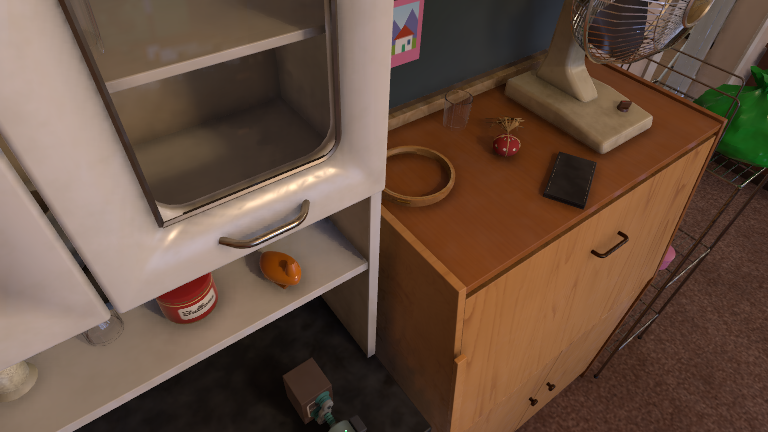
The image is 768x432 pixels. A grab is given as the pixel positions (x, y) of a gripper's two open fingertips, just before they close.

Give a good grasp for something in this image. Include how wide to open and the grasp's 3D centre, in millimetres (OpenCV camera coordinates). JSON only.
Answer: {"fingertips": [[254, 271], [303, 272]], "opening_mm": 85, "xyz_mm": [-183, 99, 840]}

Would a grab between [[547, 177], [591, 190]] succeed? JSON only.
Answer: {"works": true}

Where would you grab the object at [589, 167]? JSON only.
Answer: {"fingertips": [[548, 174], [592, 187]]}

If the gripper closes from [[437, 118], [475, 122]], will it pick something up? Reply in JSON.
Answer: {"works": false, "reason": "slips"}

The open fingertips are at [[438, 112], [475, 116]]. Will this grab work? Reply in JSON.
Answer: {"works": true}

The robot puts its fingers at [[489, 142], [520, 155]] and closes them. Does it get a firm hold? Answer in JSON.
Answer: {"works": true}

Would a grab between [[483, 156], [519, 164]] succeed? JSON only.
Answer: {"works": false, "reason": "misses"}

